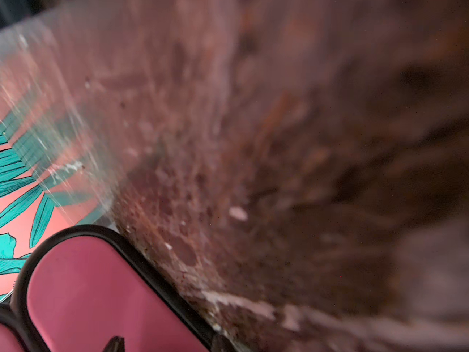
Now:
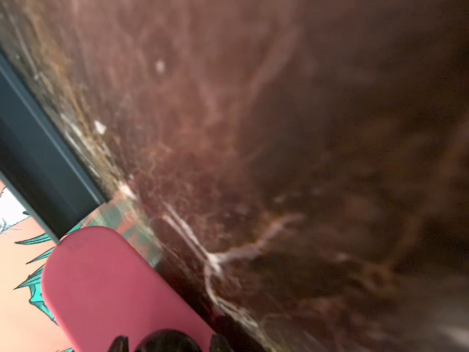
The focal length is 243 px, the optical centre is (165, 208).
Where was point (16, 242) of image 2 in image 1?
out of view
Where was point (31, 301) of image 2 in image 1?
out of view
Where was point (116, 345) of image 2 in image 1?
on the gripper
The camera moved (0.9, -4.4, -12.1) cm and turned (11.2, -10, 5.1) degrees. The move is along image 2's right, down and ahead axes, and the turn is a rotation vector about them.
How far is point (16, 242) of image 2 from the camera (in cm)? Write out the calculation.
Same point in image 1: out of view, so can't triangulate
Estimated depth ≈ 49.0 cm
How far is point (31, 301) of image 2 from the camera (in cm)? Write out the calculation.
Same point in image 1: out of view, so can't triangulate
Estimated depth ≈ 58.5 cm
